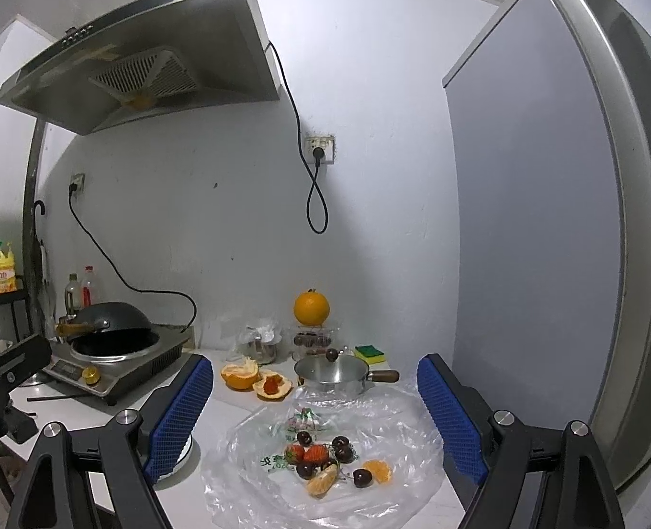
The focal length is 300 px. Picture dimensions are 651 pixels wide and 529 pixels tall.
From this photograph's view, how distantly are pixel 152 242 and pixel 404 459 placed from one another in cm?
95.3

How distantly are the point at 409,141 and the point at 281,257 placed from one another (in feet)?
1.817

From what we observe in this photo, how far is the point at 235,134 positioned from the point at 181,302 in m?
0.582

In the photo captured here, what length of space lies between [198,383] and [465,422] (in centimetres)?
9.1

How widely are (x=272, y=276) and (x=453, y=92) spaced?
741mm

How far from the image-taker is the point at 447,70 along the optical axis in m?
0.859

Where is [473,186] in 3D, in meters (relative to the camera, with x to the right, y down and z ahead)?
(0.336, -0.179, 0.596)

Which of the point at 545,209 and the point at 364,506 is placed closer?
the point at 364,506

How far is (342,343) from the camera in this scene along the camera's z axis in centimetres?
89.7

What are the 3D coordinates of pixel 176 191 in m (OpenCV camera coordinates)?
(-0.494, -0.248, 0.875)

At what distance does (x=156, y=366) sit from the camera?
630 mm

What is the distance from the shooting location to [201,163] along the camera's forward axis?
2.860 feet

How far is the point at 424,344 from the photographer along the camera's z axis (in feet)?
2.956

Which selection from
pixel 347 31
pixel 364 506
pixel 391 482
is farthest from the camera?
pixel 347 31

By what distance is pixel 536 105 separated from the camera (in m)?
0.332

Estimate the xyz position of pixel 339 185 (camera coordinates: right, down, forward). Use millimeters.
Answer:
(42, -242, 878)

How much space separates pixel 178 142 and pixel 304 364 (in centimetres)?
82.4

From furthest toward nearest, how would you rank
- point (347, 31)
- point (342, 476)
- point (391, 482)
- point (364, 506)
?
point (347, 31), point (342, 476), point (391, 482), point (364, 506)

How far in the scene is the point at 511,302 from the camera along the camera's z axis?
0.463 meters

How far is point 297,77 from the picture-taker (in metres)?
0.858

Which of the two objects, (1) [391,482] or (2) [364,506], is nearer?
(2) [364,506]

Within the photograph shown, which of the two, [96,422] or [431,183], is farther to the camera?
[431,183]

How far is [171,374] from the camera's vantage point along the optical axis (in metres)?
0.671
